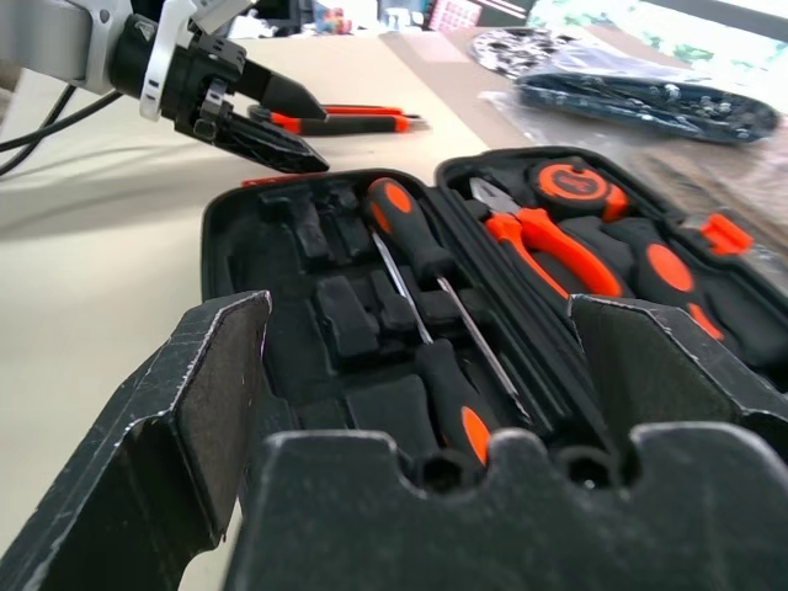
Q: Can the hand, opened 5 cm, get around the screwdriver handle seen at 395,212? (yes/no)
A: Yes
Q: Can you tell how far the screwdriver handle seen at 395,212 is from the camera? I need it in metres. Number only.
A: 0.292
